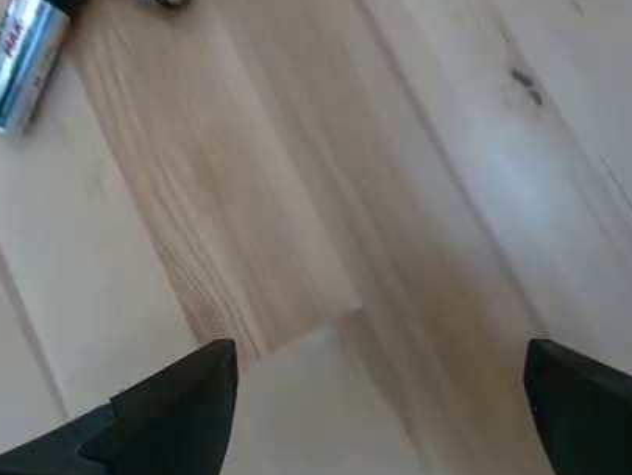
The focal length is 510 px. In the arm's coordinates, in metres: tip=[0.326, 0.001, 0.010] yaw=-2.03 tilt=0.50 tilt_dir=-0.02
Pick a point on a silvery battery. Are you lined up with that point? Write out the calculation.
Silvery battery: pixel (35, 21)
Where the gripper would land: (387, 361)
Offset right in the image ≈ -0.091 m
Offset up in the image ≈ 0.089 m
Image right, in the arm's axes = (cos(yaw), sin(yaw)) = (cos(-2.03), sin(-2.03)) = (-0.443, -0.896)
Image up, in the arm's axes = (-sin(yaw), cos(yaw)) = (0.896, -0.443)
Move = offset right * image right + offset up * image up = -0.091 * (-0.443, -0.896) + 0.089 * (0.896, -0.443) = (0.120, 0.042) m
New position = tip + move = (0.326, 0.001) + (0.120, 0.042) = (0.446, 0.043) m
Length of the move = sqrt(0.120^2 + 0.042^2) = 0.127 m
Lined up (within 0.02 m)? 0.127 >= 0.02, so no
